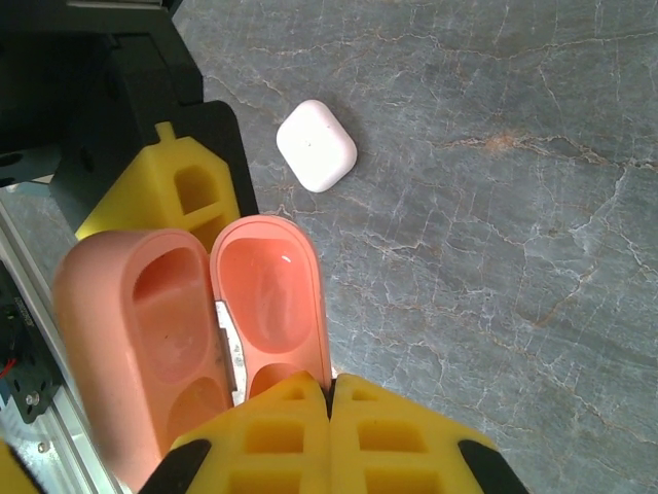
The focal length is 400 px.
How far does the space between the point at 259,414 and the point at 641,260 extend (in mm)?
202

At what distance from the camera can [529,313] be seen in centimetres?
21.2

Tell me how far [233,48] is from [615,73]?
0.887ft

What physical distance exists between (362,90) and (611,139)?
0.487 feet

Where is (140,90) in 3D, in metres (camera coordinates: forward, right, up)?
(0.081, -0.039, 0.031)

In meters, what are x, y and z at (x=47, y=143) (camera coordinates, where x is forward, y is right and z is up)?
(0.099, -0.071, 0.025)

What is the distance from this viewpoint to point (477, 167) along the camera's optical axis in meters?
0.23

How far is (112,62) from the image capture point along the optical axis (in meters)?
0.08

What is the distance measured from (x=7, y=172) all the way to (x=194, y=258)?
6.2 centimetres

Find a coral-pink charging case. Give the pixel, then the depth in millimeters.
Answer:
(144, 309), 73 millimeters

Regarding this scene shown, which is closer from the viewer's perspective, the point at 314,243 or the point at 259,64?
the point at 314,243

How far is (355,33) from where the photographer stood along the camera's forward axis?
0.909 feet

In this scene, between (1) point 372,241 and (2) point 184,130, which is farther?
(1) point 372,241

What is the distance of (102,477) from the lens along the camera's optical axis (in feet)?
1.17

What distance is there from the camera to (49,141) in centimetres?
9.9

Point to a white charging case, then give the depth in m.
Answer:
[317, 144], 0.261 m

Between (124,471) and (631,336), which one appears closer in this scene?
(124,471)

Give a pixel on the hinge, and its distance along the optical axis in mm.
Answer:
[228, 345], 85 mm

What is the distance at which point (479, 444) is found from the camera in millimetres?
61

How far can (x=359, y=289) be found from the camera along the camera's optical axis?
260mm
